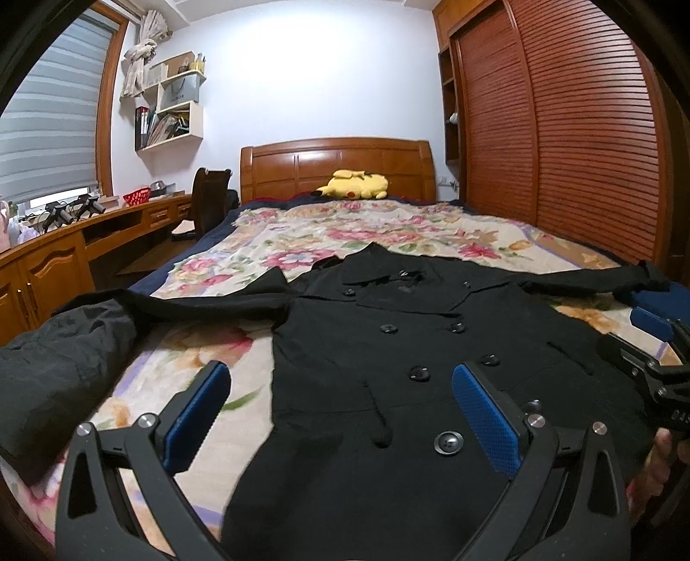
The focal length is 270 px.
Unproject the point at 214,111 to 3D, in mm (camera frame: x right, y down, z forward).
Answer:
(-1037, -1406, 1596)

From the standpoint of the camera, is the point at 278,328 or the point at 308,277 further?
the point at 308,277

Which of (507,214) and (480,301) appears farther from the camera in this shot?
(507,214)

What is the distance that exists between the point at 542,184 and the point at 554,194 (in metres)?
0.087

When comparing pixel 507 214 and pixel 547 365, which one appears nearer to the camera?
pixel 547 365

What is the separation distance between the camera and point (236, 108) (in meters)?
1.617

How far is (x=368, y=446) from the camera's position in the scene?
18.8 cm

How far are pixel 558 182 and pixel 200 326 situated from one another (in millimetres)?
1319

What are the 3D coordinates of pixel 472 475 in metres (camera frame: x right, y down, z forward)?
(0.098, 0.142, 0.145)

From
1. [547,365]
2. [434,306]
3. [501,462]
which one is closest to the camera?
[501,462]

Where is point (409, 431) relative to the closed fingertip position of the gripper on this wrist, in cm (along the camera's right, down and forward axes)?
(5.8, 9.0, 7.0)

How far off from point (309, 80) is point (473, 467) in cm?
230.2

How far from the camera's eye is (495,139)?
1166mm

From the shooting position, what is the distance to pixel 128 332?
0.986 ft

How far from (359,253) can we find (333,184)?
1.167 meters

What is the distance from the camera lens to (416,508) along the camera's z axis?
0.422 ft

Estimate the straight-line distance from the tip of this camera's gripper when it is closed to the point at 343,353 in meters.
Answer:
0.193

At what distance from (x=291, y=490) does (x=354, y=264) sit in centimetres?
46.8

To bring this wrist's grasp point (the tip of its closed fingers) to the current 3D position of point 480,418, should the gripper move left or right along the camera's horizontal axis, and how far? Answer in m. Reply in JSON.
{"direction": "right", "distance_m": 0.052}

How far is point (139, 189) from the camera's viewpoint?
1.300 meters

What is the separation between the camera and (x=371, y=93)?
1679mm

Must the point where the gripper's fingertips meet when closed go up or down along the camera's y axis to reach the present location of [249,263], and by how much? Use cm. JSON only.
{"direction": "up", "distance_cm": 10.2}

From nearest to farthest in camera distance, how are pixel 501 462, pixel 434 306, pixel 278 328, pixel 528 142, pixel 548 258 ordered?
pixel 501 462 < pixel 278 328 < pixel 434 306 < pixel 548 258 < pixel 528 142

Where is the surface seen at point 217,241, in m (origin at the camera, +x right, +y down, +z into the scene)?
(-0.528, -0.190, 1.017)

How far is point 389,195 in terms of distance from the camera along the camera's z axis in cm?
175.2

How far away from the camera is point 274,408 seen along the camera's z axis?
0.762 ft

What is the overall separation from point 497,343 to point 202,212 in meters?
1.344
